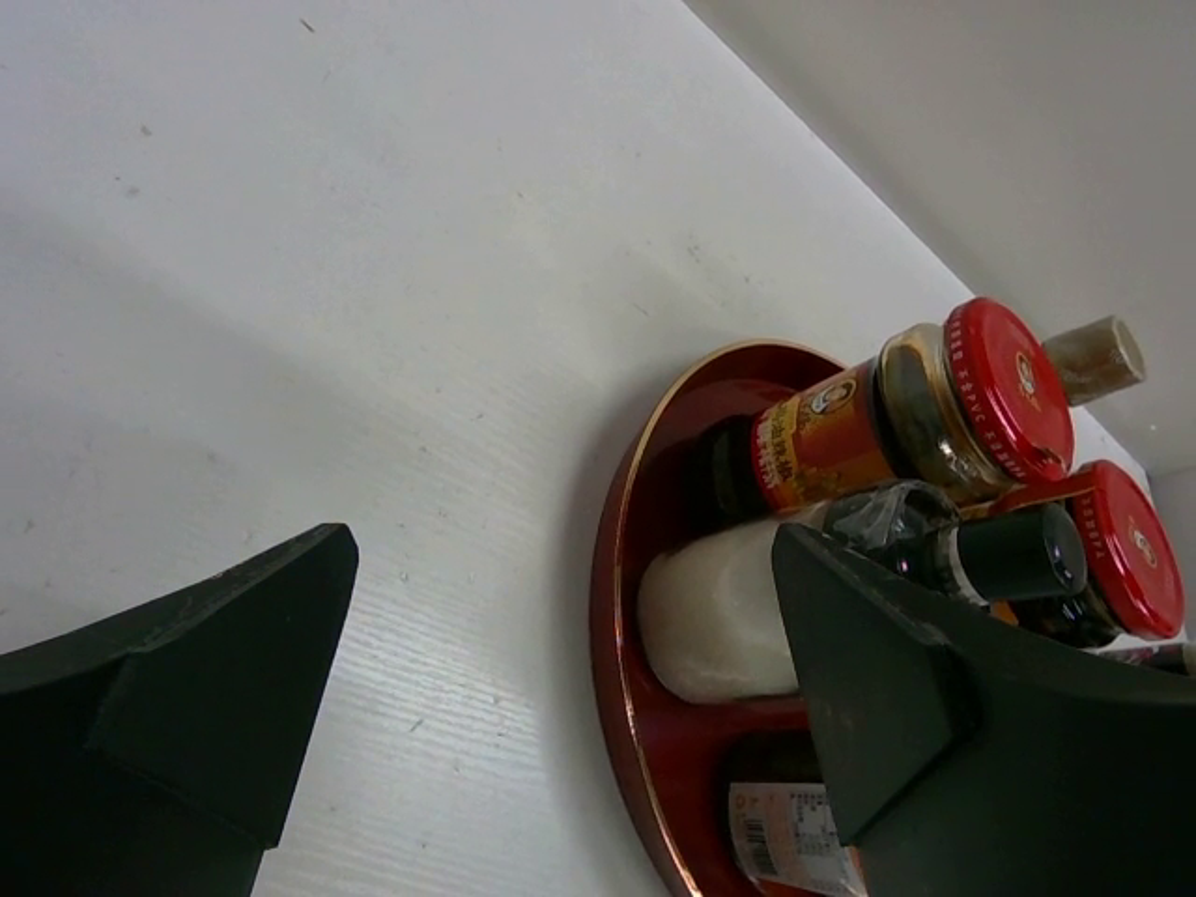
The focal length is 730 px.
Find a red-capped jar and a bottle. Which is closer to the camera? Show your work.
Red-capped jar: at (957, 410), depth: about 22.4 cm
Bottle: at (712, 630), depth: about 25.1 cm
Compare the depths: 22.4 < 25.1
Closer: red-capped jar
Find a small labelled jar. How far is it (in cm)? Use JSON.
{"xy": [778, 826], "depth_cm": 25.1}
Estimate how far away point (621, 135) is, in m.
0.387
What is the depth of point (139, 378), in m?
0.205
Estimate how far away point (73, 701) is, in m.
0.070
